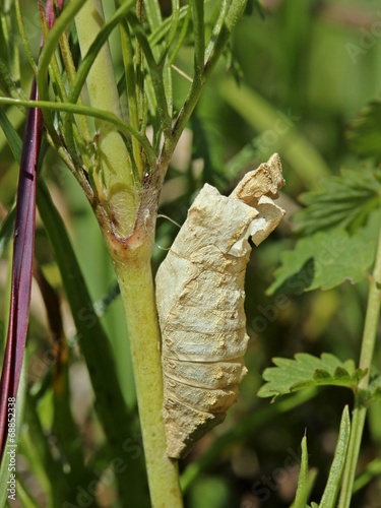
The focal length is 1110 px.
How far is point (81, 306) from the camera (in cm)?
12.5
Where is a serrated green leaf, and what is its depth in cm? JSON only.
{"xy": [308, 374], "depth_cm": 12.0}
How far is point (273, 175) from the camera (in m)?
0.109
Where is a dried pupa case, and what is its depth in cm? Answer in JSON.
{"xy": [211, 303], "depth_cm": 10.7}
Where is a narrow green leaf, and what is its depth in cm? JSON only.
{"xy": [96, 350], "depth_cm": 12.6}
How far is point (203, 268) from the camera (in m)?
0.108
